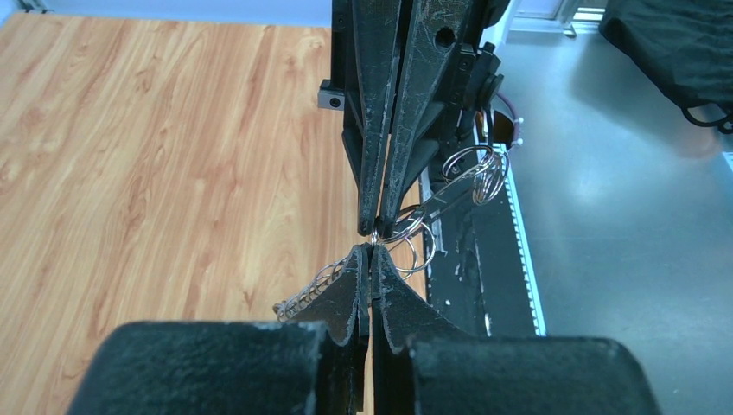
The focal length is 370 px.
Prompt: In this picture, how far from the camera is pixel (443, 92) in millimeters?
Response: 181 millimetres.

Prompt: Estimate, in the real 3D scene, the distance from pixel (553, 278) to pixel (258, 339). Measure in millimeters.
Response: 478 millimetres.

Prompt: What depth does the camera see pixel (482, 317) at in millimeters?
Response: 420 millimetres.

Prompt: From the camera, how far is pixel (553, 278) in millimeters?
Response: 449 millimetres.

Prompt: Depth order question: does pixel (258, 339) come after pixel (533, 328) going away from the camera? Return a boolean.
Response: False

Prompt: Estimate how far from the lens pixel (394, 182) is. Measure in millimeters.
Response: 145 millimetres.

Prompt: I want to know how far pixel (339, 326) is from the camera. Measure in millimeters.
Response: 75 millimetres.

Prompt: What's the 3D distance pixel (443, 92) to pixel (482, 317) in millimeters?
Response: 311 millimetres.

